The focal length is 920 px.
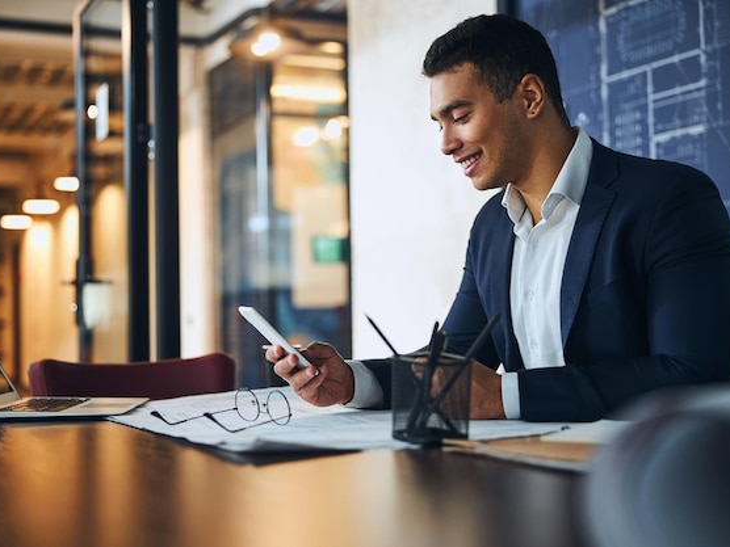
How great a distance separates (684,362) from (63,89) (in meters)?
8.74

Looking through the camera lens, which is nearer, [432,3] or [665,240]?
[665,240]

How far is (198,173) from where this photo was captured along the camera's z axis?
8175mm

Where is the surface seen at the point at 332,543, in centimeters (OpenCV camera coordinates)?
(-2, 21, 71)

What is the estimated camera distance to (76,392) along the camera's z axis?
2291 millimetres

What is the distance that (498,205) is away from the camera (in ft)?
6.92

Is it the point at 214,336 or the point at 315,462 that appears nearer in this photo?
the point at 315,462

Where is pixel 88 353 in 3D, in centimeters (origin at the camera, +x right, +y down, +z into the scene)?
(-143, 42, 473)

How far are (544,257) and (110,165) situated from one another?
3080 mm

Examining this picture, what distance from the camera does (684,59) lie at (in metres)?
2.70

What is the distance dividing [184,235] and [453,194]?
499 cm

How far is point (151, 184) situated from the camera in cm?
435

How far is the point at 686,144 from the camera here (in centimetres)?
268

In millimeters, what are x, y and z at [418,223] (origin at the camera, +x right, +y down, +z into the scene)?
(233, -219, 4027)

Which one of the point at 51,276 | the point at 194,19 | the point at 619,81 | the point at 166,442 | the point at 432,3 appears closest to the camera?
the point at 166,442

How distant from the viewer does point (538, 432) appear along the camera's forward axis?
1.30 metres

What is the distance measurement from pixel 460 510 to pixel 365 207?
3.74 meters

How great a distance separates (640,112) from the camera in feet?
9.30

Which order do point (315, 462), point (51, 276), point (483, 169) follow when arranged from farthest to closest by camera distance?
point (51, 276)
point (483, 169)
point (315, 462)

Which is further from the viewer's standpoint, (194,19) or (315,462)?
(194,19)

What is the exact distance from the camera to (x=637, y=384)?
148cm

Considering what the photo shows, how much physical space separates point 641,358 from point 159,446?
80cm

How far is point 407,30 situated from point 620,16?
1.37m
